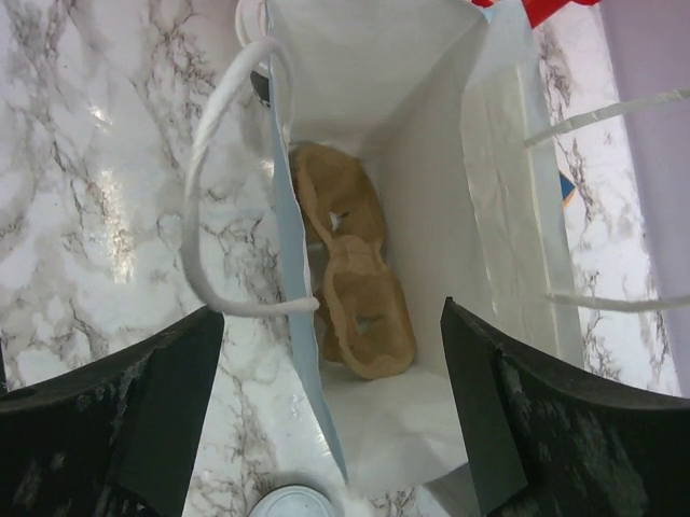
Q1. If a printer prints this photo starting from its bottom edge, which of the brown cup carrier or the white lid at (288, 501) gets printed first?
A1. The white lid

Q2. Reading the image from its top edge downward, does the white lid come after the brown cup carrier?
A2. Yes

